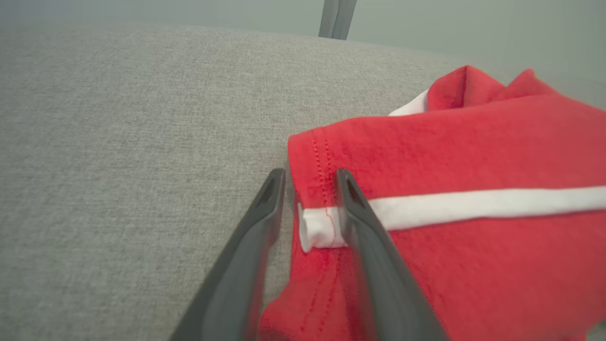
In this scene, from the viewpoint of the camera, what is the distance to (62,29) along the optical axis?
0.664 ft

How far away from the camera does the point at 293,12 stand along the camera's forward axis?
51.0 centimetres

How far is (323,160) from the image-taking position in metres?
0.107

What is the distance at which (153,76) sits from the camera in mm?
163

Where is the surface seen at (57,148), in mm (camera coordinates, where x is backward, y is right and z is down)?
(-115, -128, -8)

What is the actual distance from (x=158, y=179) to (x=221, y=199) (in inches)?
1.31

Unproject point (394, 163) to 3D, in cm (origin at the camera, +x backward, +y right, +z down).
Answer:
(-10.3, 4.1, 0.0)

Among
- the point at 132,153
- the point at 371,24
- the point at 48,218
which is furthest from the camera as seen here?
the point at 371,24

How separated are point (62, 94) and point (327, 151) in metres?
0.173

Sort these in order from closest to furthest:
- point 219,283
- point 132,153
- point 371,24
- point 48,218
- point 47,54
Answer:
point 219,283, point 48,218, point 132,153, point 47,54, point 371,24

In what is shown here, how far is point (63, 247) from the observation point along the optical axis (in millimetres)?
87

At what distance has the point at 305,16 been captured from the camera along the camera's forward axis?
51.9 cm

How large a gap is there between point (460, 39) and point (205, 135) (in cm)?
72.0

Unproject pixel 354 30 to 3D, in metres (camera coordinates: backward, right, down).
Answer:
(-0.558, 0.128, -0.322)

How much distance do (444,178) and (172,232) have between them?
0.119 meters

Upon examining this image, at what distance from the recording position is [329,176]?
0.104 meters

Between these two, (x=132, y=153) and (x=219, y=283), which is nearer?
(x=219, y=283)

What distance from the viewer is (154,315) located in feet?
0.260

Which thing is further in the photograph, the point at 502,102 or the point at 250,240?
the point at 502,102

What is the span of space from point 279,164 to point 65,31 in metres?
0.252

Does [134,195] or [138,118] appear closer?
[134,195]

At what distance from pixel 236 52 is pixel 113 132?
0.399 ft

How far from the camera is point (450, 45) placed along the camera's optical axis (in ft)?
1.967
